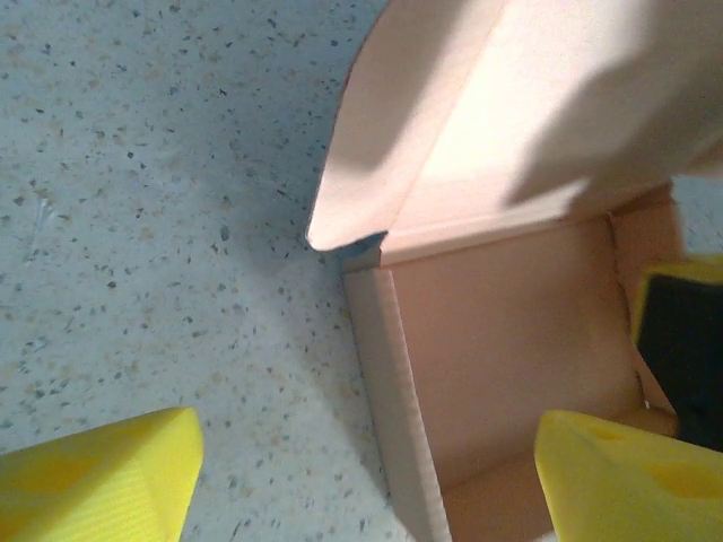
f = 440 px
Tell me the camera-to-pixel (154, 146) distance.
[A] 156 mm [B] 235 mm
[A] 156 mm
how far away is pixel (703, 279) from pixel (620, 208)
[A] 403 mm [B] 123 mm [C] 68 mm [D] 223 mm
[C] 68 mm
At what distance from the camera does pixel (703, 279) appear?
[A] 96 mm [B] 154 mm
[B] 154 mm
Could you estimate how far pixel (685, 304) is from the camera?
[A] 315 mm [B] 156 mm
[B] 156 mm
